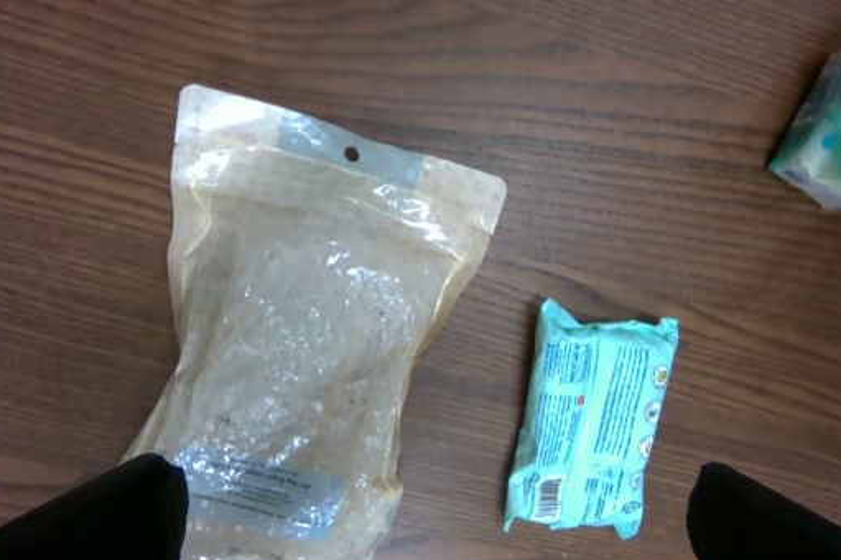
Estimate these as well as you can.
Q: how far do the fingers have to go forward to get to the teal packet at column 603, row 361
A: 16.2 cm
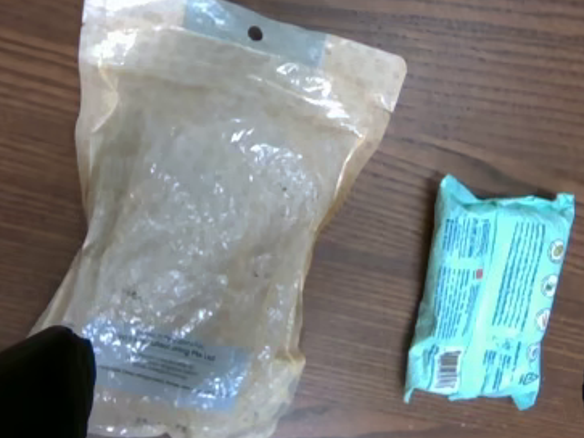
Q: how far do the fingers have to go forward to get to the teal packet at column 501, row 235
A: 16.2 cm
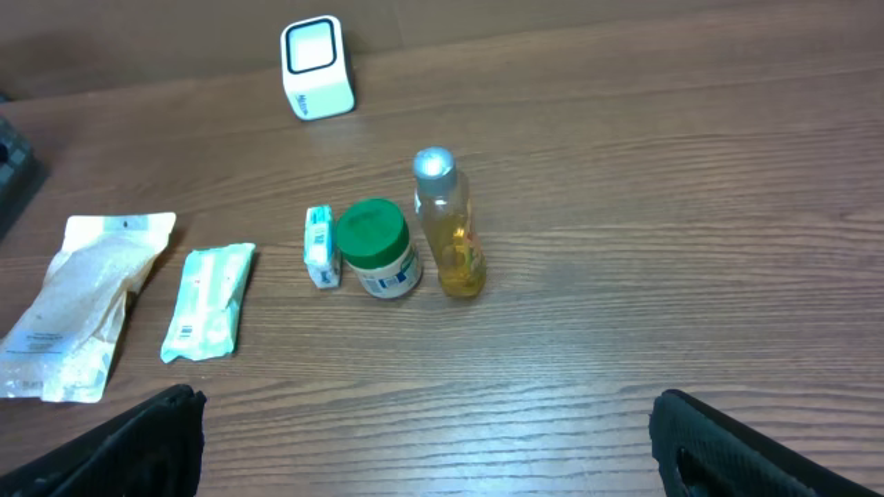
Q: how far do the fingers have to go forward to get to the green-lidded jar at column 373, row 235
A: 29.8 cm
